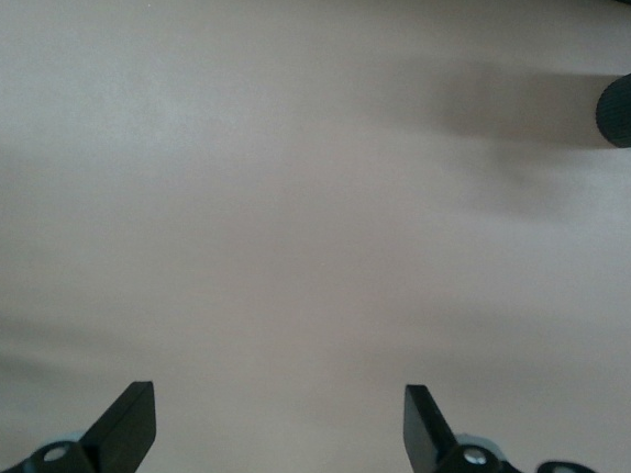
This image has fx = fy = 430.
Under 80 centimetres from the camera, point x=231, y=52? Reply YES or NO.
YES
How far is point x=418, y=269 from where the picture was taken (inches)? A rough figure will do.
Around 23 inches.
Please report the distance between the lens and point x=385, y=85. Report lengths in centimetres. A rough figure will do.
57 centimetres.
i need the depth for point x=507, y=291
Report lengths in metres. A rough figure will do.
Point x=507, y=291 sits about 0.60 metres away.
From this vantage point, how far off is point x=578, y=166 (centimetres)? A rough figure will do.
Somewhere near 58 centimetres.
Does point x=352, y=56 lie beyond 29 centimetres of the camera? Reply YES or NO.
YES
